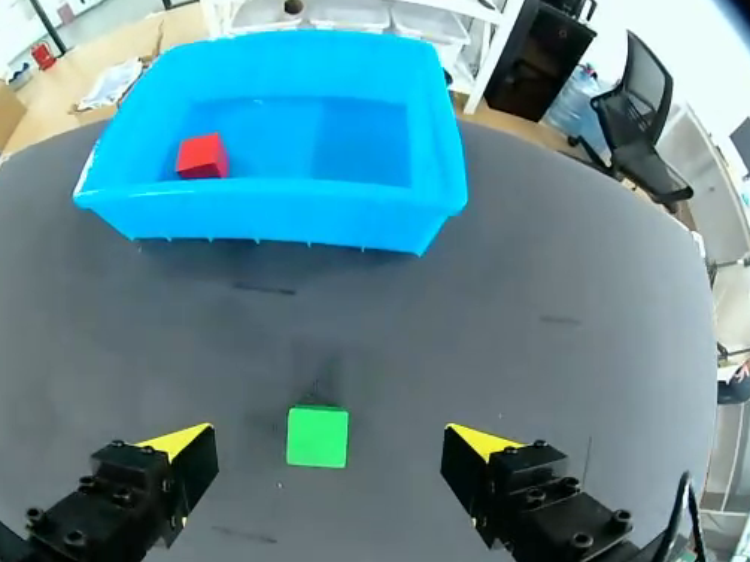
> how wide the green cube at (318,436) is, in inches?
1.2in.
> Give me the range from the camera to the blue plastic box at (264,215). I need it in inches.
6.3in.
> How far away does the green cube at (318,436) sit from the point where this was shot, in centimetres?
14.6cm.
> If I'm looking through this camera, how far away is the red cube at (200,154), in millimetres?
177mm.
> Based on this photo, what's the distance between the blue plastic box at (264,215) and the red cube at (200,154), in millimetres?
80mm.
